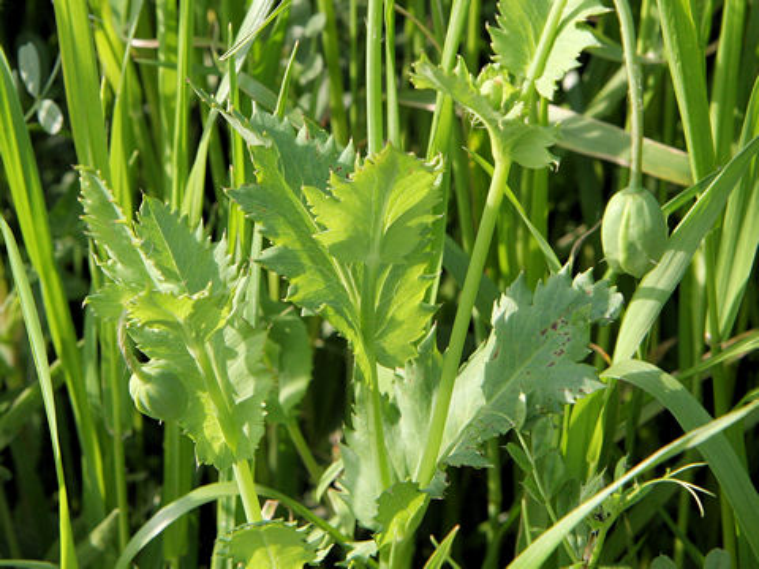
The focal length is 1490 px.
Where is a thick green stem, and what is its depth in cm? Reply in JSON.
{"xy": [464, 320], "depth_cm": 34.5}
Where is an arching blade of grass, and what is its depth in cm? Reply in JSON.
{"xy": [617, 146], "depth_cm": 44.3}
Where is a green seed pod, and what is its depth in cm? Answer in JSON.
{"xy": [633, 231], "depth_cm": 34.5}
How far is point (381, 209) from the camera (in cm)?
33.1
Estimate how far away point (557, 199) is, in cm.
52.8
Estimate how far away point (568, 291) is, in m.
0.358
